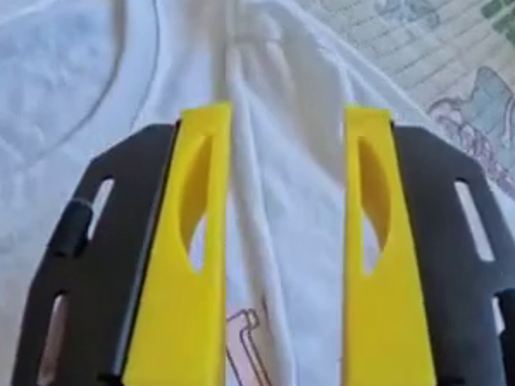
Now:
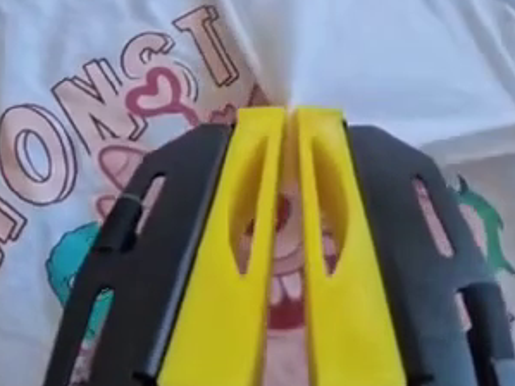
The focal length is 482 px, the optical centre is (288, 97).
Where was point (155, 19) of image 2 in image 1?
hidden
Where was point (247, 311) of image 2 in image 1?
moved
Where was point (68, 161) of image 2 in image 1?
out of view
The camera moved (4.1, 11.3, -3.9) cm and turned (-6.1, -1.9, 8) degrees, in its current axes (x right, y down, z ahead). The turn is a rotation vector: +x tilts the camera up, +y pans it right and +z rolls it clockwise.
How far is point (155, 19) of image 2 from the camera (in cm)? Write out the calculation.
Same point in image 1: hidden, so can't triangulate
Depth: about 23.2 cm
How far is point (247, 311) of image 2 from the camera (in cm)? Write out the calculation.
Same point in image 1: it moved, so can't triangulate
Depth: about 7.2 cm
